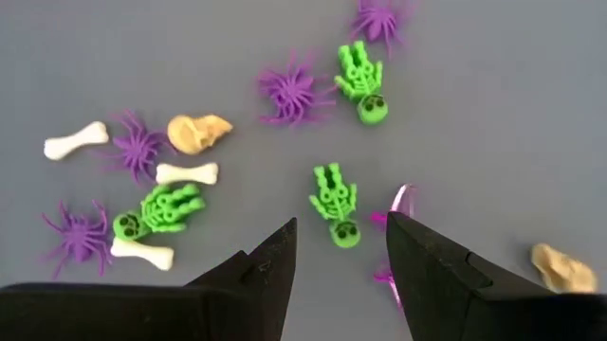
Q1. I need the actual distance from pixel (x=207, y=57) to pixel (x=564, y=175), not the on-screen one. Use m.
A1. 0.168 metres

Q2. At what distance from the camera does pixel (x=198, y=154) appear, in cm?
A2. 13.1 centimetres

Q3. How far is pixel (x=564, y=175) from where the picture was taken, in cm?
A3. 13.7 centimetres

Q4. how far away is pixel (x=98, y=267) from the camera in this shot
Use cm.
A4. 12.7 centimetres

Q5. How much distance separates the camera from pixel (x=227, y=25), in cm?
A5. 13.5 centimetres

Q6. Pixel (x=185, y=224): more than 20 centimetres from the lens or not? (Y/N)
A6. N

